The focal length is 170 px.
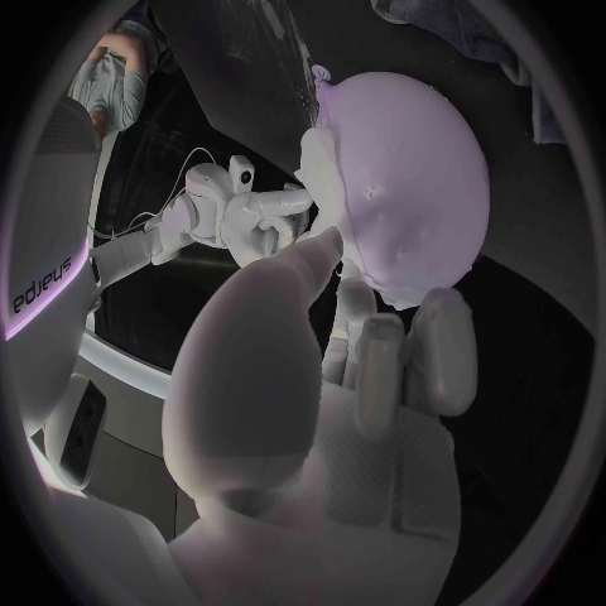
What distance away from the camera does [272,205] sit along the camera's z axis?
0.198m

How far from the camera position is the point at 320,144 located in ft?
0.310

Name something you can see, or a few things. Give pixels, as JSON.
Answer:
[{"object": "mask", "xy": [404, 176]}]

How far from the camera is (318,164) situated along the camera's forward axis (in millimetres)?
109

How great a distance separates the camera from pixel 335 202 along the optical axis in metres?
0.119

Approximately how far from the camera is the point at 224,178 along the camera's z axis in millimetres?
214
